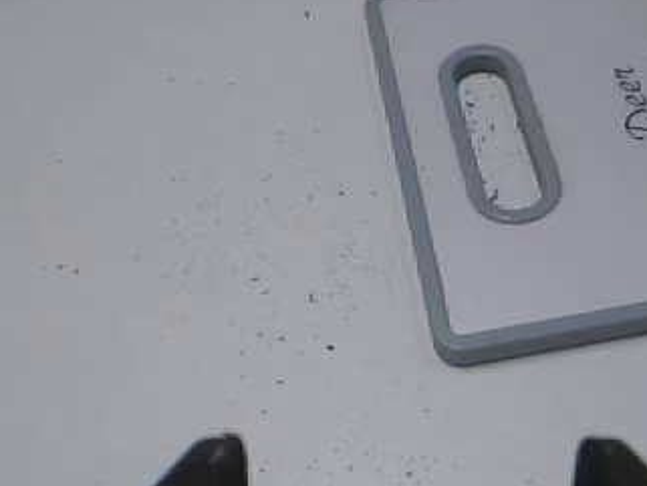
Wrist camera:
What's the spatial distance between the surface at column 83, row 11 and the surface at column 87, row 273? Round it.
Best guess: 0.18 m.
Please report the distance between the lens and the surface at column 210, row 144. Round it.
I'd estimate 0.48 m.
Distance, the surface at column 210, row 144 to the surface at column 535, row 333? Round it.
They're about 0.19 m apart.
Distance, the surface at column 327, row 65 to the surface at column 234, row 47? Round it.
Around 0.05 m.
Distance of the surface at column 83, row 11 from the lens? Round it.
Around 0.56 m.
Tell me the distance between the camera and the surface at column 87, row 273. Round it.
Somewhere near 0.44 m.
How much greater is the camera distance to the surface at column 152, row 208 than to the surface at column 535, row 333? Round it.
It's 0.08 m farther away.
